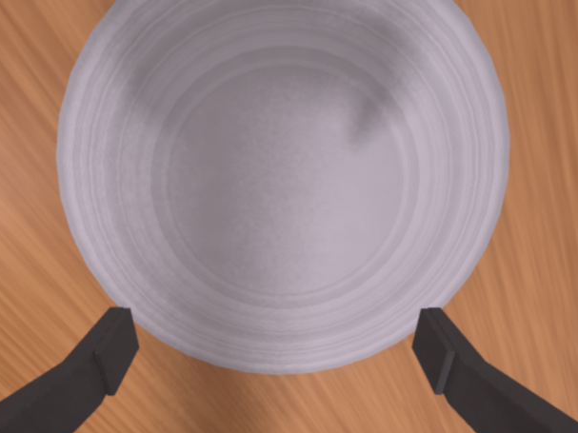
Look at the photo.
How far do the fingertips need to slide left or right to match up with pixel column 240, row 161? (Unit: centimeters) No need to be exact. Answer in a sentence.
The horizontal offset in the image from the tool tip to pixel column 240, row 161 is 2cm to the left.

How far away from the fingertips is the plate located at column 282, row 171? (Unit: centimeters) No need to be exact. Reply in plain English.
Straight-line range from the fingertips to the plate located at column 282, row 171: 11cm.

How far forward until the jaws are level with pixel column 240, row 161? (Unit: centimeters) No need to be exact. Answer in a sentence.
Looking down the gripper's axis, the fingertips are behind pixel column 240, row 161 by 11cm.

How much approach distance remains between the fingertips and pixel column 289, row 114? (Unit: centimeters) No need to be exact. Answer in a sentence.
For the fingertips to be even with pixel column 289, row 114, the arm must advance 11cm.

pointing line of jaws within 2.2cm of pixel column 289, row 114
No

